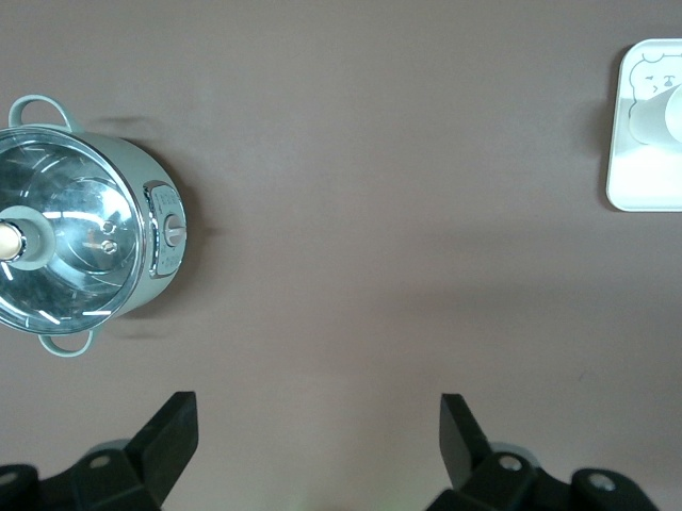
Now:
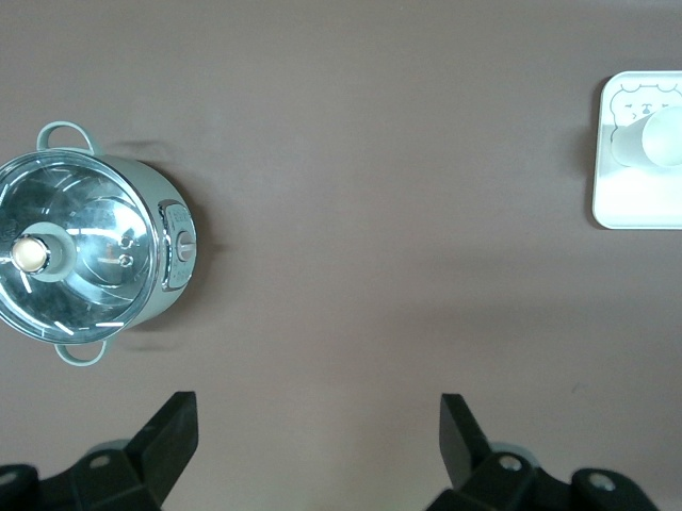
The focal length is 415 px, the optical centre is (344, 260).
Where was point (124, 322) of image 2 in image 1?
[111, 310]
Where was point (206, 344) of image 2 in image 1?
[199, 332]
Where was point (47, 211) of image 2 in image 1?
[26, 193]
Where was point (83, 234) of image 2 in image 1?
[66, 218]
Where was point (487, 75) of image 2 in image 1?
[497, 44]
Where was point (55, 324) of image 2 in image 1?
[40, 312]
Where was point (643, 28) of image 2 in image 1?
out of view
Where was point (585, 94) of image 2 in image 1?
[603, 65]
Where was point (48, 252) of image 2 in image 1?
[23, 239]
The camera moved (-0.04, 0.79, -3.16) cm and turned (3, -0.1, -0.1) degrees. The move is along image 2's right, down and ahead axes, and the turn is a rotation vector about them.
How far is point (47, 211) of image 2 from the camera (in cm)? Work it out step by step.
Match in image 1: (26, 193)
Lens distortion: small
Without the rotation = (26, 193) rotated by (-3, 0.1, 0.1) degrees = (29, 215)
Parallax in x = 29 − 47 = -18 px
Pixels from centre = 29 − 344 = -315 px
Depth = (focal length × move right − pixels from centre × move ahead) / parallax = (415 × (-0.04) − (-315) × (-3.16)) / (-18) = (-16.6 − 995.4) / (-18) = -1012 / (-18) = 56.2 cm
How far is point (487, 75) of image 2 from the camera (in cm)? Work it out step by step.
Match in image 1: (497, 44)
Lens distortion: small
Without the rotation = (497, 44) rotated by (-3, 0.1, 0.1) degrees = (494, 71)
Parallax in x = 494 − 487 = 7 px, too small to triangulate
Depth by eye ≈ 59.1 cm
